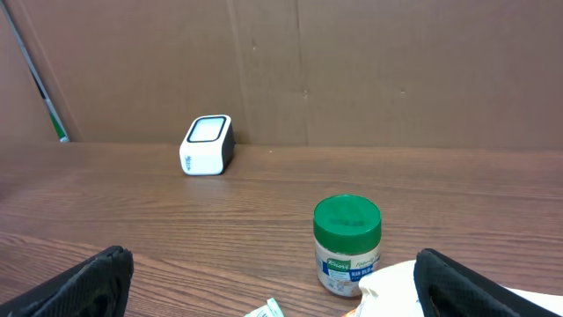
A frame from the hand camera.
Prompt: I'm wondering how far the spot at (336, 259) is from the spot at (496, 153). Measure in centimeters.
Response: Approximately 43.9 cm

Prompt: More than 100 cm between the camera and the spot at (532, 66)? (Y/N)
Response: N

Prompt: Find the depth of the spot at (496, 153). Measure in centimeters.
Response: Approximately 51.8 cm

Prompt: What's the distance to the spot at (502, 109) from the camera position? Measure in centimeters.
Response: Approximately 50.6 cm

